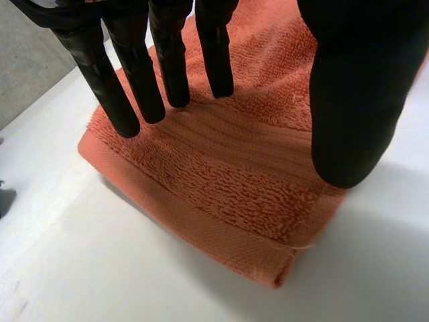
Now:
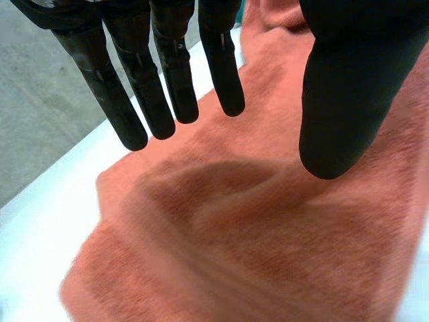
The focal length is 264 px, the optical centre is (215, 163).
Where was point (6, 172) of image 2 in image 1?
[3, 93]
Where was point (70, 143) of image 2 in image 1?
[66, 67]
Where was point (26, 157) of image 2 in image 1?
[22, 78]
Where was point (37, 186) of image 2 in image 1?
[36, 106]
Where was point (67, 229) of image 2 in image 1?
[68, 131]
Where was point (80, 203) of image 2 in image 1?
[79, 111]
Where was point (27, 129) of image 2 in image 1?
[21, 48]
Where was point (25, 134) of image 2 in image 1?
[19, 54]
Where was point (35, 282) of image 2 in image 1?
[43, 169]
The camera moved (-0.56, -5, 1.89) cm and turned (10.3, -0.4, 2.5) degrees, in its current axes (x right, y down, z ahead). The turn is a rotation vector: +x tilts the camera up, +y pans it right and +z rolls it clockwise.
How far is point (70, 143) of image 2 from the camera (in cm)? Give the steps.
Same point in image 1: (66, 67)
Lens distortion: small
With the camera's turn undone = (66, 67) rotated by (-10.3, 0.4, -2.5) degrees = (72, 124)
Disparity in y = 124 - 143 = -19 px
Pixels from centre = 124 - 163 = -39 px
Depth = (focal length * move down - pixels from centre * move ahead) / disparity = (264 * (-5) - (-39) * 1.89) / (-19) = (-1320 - (-73.71)) / (-19) = -1246.29 / (-19) = 65.6 cm
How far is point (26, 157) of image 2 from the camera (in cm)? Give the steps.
Same point in image 1: (22, 78)
Lens distortion: small
With the camera's turn undone = (22, 78) rotated by (-10.3, 0.4, -2.5) degrees = (30, 136)
Disparity in y = 136 - 157 = -21 px
Pixels from centre = 136 - 163 = -27 px
Depth = (focal length * move down - pixels from centre * move ahead) / disparity = (264 * (-5) - (-27) * 1.89) / (-21) = (-1320 - (-51.03)) / (-21) = -1268.97 / (-21) = 60.4 cm
